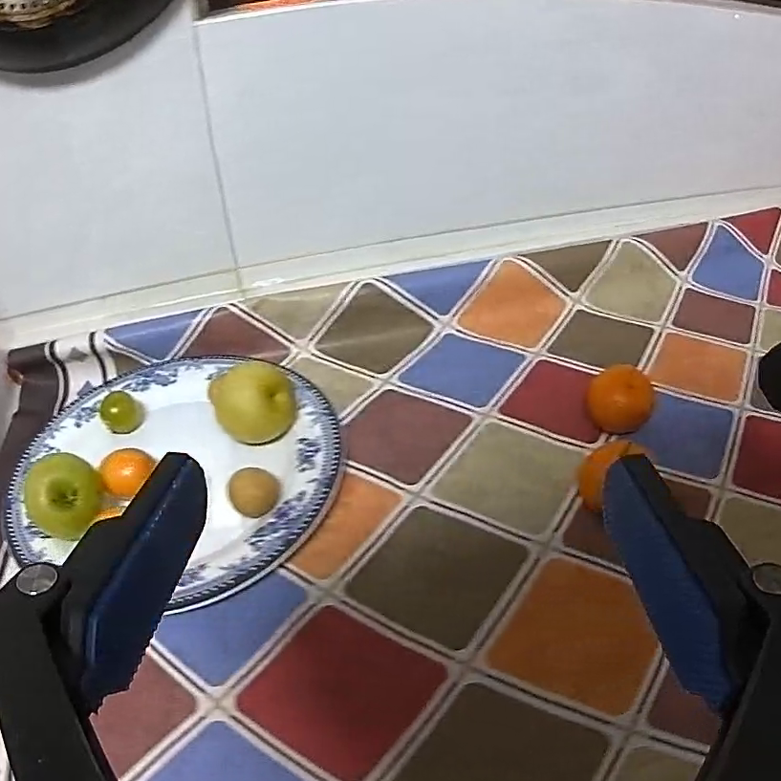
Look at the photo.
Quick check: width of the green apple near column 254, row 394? Approximately 2.0 in.
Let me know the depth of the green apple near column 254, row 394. Approximately 13.1 in.
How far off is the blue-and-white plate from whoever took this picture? Approximately 10.7 in.
